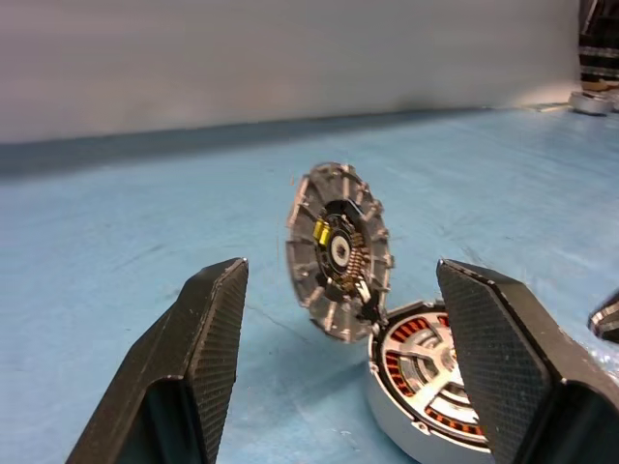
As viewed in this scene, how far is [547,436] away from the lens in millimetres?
63

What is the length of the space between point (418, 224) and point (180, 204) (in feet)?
0.81

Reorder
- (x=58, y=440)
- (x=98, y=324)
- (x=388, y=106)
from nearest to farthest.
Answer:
(x=58, y=440)
(x=98, y=324)
(x=388, y=106)

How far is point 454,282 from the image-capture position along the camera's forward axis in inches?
3.82

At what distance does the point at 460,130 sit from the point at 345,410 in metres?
0.70

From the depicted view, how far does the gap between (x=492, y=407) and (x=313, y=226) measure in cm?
11.6

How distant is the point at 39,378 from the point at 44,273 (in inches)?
4.22

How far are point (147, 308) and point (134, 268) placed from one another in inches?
2.04

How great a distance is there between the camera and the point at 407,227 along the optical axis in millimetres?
386

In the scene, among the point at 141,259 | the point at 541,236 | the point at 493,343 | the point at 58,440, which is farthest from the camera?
the point at 541,236

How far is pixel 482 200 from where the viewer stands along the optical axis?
0.46 metres

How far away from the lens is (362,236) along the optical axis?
8.53 inches

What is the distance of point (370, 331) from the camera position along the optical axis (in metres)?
0.20

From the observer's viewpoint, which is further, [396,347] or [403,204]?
[403,204]

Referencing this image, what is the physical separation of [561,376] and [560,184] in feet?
1.90

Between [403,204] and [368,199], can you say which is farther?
[403,204]

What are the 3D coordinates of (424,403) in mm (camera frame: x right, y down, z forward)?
(53, 76, 172)

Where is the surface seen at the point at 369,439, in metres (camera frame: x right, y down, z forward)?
(0.032, 0.105, 0.195)

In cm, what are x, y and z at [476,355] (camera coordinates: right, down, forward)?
(3.8, 2.7, 8.5)

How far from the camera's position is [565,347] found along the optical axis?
65 millimetres

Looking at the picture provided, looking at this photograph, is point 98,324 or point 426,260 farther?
point 426,260

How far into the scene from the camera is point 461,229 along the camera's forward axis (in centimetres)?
39.1

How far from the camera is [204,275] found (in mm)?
86
